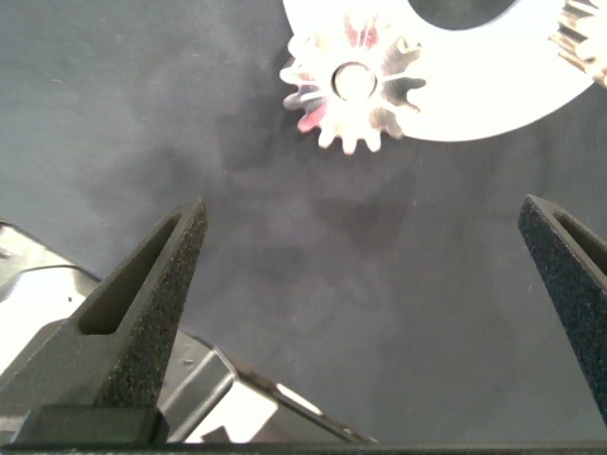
**Question:** If you measured from the camera, would the larger gear at pixel 350,82 or point 285,151 be closer? Tell me briefly.
**Answer:** Looks like the larger gear at pixel 350,82.

**Question:** If you measured straight from the larger gear at pixel 350,82 to point 285,151 with a ruler, what would you get? A rough figure will do. Tell me briefly.
**Answer:** Around 50 mm.

**Question:** How far is point 252,388 from where the picture was taken? A rough figure will do. Tell me briefly.
**Answer:** The depth is 401 mm.

**Question:** What's the extra depth of point 361,408 beyond point 154,296? A rough figure will do. Tell me briefly.
**Answer:** Just about 228 mm.

**Question:** whether point 387,34 is farther from the viewer than point 264,331
Yes or no?
**Answer:** No.

